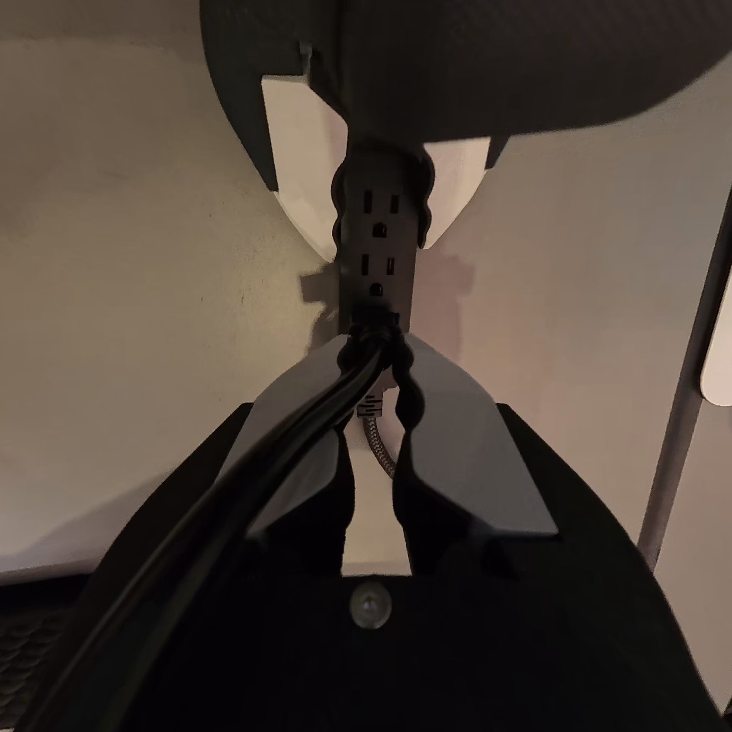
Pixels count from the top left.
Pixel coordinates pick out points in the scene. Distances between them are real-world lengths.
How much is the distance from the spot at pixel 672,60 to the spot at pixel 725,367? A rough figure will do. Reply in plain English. Approximately 31 centimeters.
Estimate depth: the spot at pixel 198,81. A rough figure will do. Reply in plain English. That's 16 centimeters.
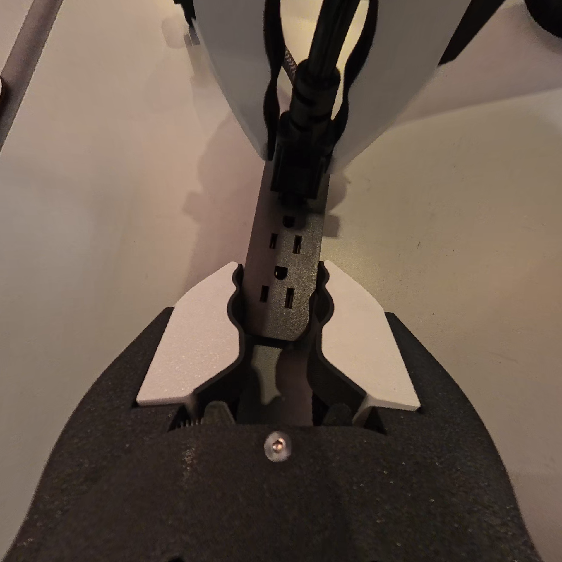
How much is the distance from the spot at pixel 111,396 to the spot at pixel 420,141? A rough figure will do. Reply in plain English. Approximately 22 centimeters.
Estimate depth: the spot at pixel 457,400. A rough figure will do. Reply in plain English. That's 6 centimeters.
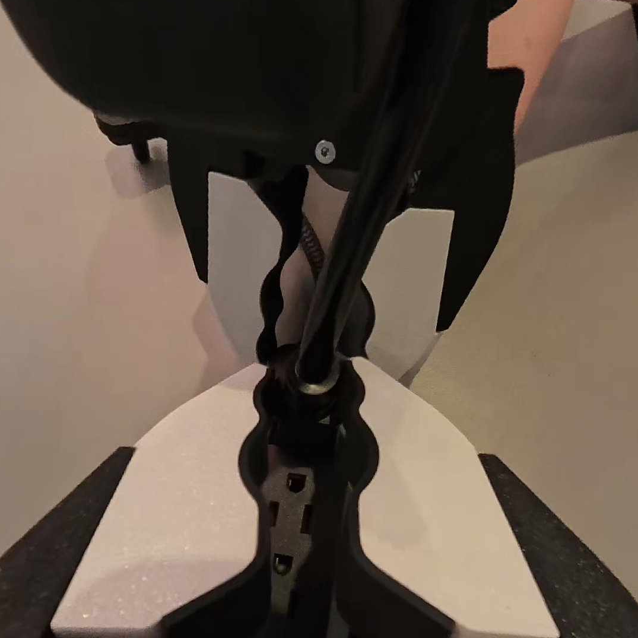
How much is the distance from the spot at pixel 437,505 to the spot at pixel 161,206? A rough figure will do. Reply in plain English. Approximately 22 centimeters.
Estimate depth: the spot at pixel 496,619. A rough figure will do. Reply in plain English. That's 6 centimeters.
